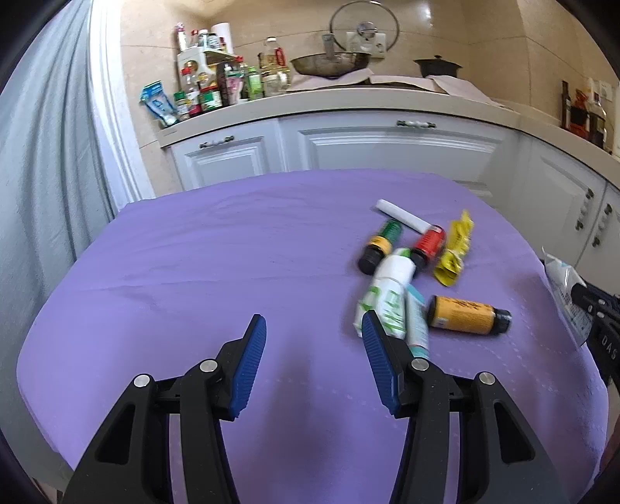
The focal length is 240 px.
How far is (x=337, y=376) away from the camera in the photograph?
0.14 metres

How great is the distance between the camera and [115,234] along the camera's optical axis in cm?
35.8

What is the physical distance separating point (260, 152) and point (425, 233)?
0.58 metres

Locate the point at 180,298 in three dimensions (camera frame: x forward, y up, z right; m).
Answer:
(0.213, -0.038, -0.134)

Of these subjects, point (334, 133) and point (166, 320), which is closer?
point (166, 320)

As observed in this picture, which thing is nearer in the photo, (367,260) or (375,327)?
(375,327)

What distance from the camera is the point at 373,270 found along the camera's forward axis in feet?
0.68

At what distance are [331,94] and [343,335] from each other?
23.78 inches

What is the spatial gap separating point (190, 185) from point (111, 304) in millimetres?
619

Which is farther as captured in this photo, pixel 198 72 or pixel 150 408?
pixel 198 72

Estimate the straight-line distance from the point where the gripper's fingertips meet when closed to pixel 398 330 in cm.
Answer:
5.6

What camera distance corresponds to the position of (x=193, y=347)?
0.17 m

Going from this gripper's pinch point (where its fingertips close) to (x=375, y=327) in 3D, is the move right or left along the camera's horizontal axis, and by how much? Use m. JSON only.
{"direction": "right", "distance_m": 0.028}

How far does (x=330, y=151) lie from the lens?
2.096 feet

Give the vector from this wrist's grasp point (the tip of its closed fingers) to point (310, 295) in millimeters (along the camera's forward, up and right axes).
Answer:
(71, 5, -1)

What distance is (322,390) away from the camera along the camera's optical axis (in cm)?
13.6

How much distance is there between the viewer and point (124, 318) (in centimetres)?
19.5

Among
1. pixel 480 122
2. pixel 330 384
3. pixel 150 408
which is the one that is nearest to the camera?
pixel 150 408

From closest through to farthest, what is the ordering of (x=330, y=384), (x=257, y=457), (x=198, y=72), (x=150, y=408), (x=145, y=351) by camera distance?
1. (x=150, y=408)
2. (x=257, y=457)
3. (x=330, y=384)
4. (x=145, y=351)
5. (x=198, y=72)

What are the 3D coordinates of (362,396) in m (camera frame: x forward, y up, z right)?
(0.129, -0.085, 0.031)

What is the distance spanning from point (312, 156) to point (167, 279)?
0.56 meters

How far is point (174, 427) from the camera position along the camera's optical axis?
0.12 meters

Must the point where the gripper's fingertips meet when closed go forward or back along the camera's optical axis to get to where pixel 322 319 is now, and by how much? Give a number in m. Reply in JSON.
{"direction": "forward", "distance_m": 0.051}

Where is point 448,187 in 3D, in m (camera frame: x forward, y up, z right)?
(0.351, 0.128, 0.235)

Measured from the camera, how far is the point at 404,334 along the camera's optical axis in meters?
0.14

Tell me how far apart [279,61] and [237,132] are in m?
0.38

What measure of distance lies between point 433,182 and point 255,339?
1.303 feet
